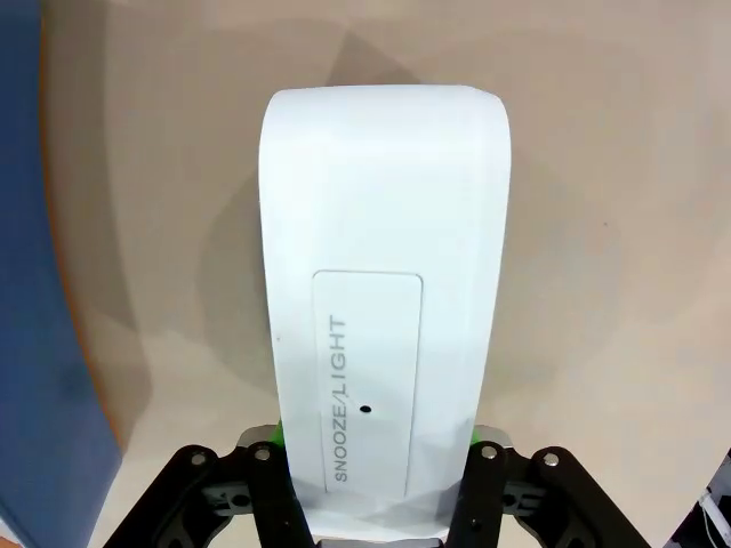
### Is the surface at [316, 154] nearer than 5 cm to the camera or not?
No.

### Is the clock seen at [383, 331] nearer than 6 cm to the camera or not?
No.

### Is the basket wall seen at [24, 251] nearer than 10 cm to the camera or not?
No.

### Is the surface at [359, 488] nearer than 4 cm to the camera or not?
No.

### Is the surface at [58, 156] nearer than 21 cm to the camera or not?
Yes.

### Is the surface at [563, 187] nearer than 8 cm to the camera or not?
No.

